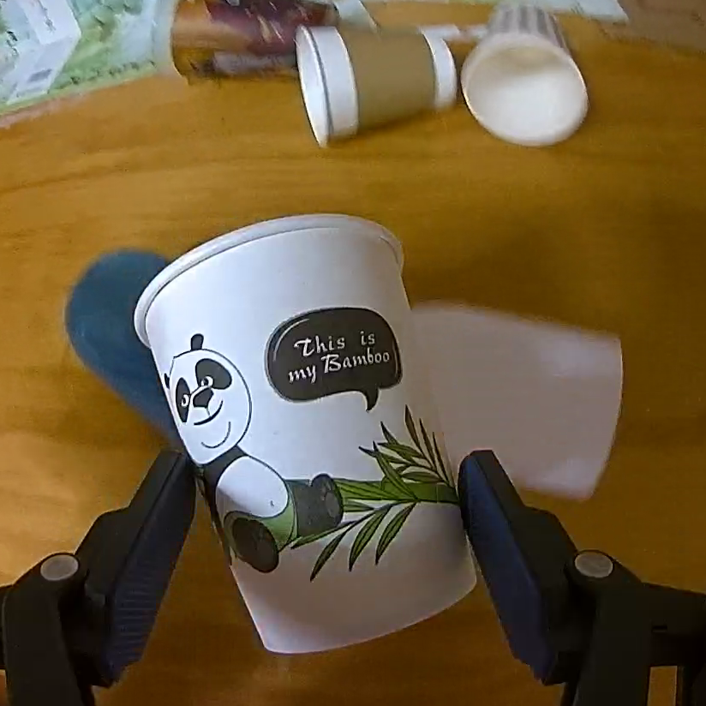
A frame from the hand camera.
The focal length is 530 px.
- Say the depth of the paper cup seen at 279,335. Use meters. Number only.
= 0.102
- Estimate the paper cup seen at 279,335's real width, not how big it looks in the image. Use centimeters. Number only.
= 5.1
